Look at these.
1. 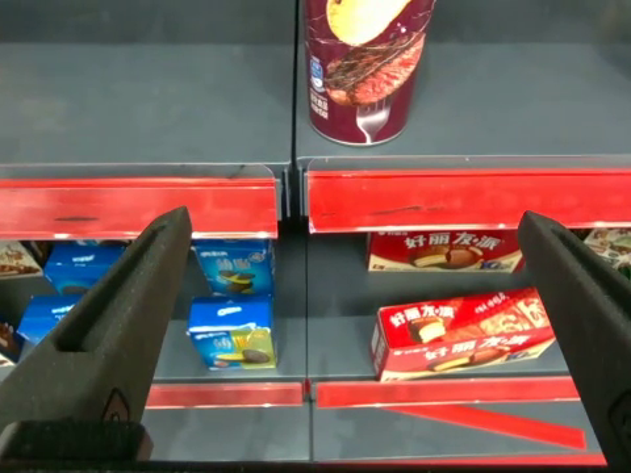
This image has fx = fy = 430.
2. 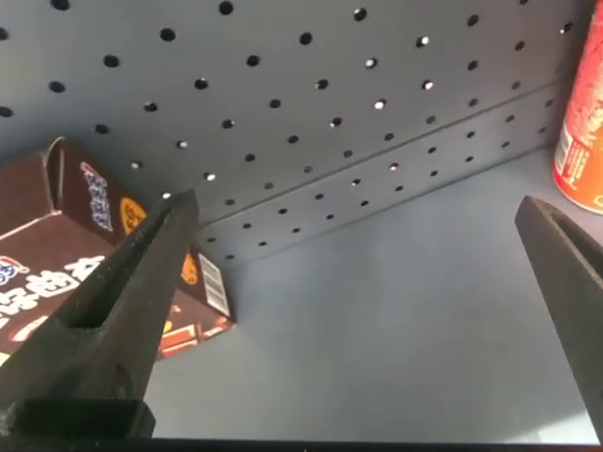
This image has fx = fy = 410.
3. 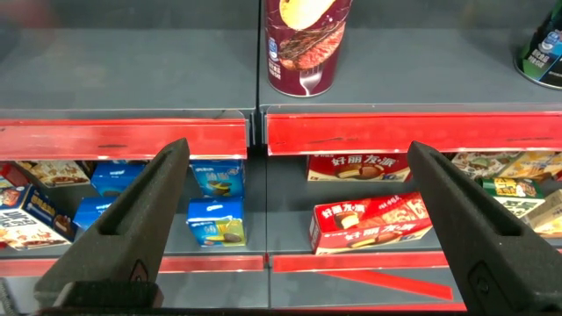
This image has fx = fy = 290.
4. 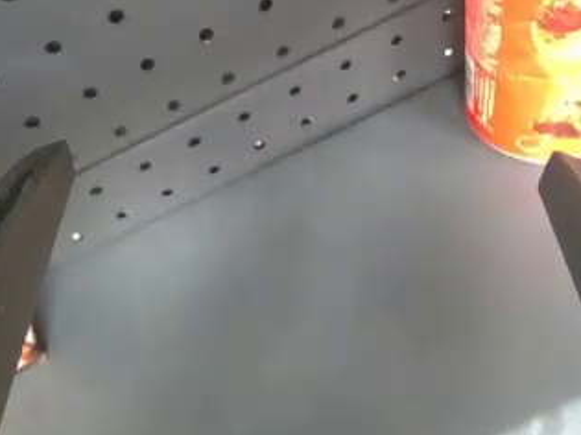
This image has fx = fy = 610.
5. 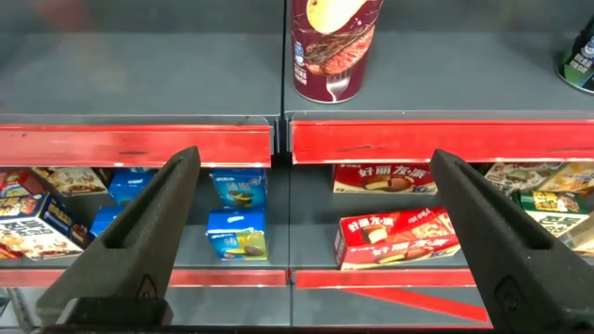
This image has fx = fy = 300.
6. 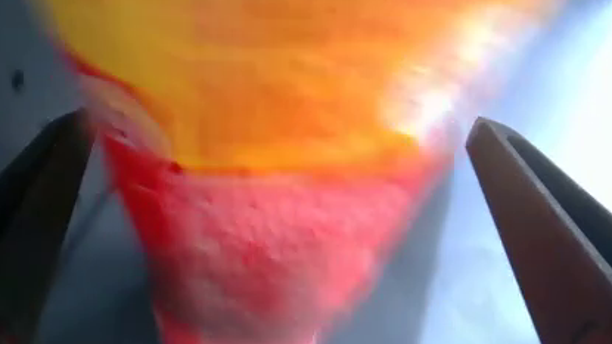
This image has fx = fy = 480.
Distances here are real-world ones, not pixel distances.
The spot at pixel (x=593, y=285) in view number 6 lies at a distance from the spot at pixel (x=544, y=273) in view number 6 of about 1.4 cm.
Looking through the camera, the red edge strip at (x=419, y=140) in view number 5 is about 25.7 cm away.
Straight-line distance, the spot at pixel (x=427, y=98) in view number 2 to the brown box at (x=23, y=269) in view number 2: 20.2 cm.
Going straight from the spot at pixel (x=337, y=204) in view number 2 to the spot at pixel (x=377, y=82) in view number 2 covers 8.8 cm.
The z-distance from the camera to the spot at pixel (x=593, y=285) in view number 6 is 8.8 cm.
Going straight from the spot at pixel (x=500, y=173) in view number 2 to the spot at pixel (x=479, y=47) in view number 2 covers 10.3 cm.
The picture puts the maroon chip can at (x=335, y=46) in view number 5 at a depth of 22.5 cm.
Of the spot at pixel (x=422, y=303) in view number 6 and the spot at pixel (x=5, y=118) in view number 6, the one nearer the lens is the spot at pixel (x=5, y=118) in view number 6.
